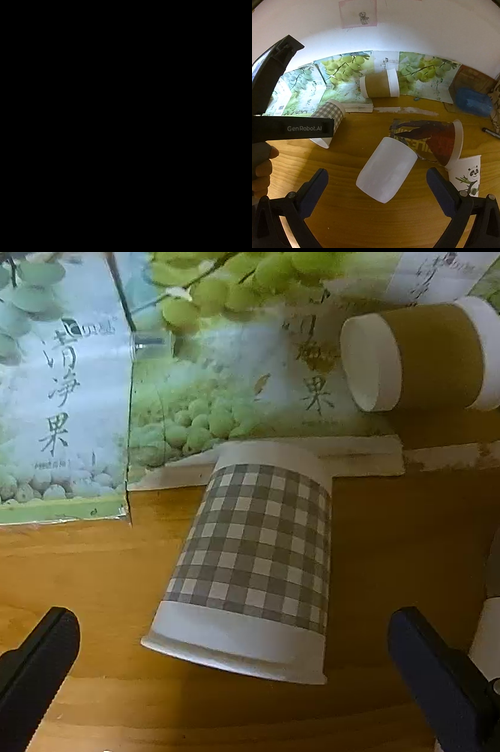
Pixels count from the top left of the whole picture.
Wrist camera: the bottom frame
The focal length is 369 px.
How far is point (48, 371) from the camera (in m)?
0.200
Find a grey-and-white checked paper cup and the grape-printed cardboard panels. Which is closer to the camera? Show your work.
Grey-and-white checked paper cup: pixel (253, 560), depth ~ 11.5 cm
Grape-printed cardboard panels: pixel (31, 404), depth ~ 19.5 cm
Compare the depths: 11.5 < 19.5
Closer: grey-and-white checked paper cup
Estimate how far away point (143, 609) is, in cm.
16.8
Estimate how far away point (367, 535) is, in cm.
17.9
